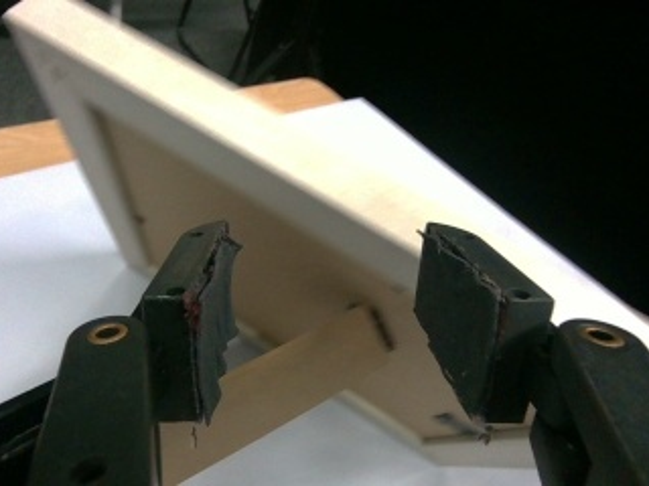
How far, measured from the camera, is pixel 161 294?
0.229 ft

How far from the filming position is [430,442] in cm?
27.5

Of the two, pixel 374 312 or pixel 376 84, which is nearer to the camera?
pixel 374 312

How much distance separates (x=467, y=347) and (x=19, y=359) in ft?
0.841

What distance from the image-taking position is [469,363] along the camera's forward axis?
0.086 metres

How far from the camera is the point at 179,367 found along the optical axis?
0.240ft

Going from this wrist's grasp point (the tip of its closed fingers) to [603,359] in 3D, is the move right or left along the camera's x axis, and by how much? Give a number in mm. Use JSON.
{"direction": "right", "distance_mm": 41}

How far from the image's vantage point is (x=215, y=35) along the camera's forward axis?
198.2cm

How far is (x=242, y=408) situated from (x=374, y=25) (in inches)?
51.17

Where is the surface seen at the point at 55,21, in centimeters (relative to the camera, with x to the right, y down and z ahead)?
(-8.7, -7.2, 13.4)

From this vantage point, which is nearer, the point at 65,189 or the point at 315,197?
the point at 315,197

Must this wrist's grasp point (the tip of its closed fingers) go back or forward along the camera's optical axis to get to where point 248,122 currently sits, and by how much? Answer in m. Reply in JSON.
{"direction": "forward", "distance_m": 0.021}

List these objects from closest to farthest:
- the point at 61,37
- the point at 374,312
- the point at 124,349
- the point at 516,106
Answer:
the point at 124,349
the point at 61,37
the point at 374,312
the point at 516,106

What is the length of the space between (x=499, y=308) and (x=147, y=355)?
0.057 m

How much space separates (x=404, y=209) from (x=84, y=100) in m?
0.121

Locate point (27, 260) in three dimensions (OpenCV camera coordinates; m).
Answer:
(-0.200, 0.012, 0.279)

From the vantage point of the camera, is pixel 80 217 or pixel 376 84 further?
pixel 376 84

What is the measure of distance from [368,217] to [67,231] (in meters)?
0.266

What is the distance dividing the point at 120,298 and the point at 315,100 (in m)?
0.415

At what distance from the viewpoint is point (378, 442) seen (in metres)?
0.285

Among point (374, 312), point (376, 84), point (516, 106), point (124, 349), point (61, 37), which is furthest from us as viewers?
point (376, 84)

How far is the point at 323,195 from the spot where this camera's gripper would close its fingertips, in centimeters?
2.8

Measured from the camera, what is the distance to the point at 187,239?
0.092 metres

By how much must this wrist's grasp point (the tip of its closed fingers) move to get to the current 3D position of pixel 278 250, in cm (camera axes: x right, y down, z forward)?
(-2.0, -0.4, 7.9)

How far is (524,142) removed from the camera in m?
0.977

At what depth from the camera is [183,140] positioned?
143 millimetres

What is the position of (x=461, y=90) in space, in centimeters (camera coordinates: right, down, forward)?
(32.2, -36.4, 107.5)
